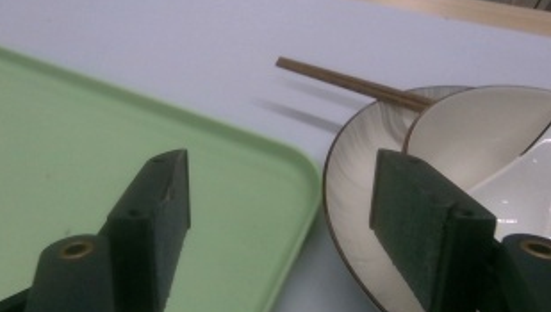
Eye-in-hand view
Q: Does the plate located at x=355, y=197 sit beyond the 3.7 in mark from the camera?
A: yes
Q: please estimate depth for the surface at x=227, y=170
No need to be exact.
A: Somewhere near 10 in.
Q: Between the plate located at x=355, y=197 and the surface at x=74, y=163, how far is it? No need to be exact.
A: 7 in or so.
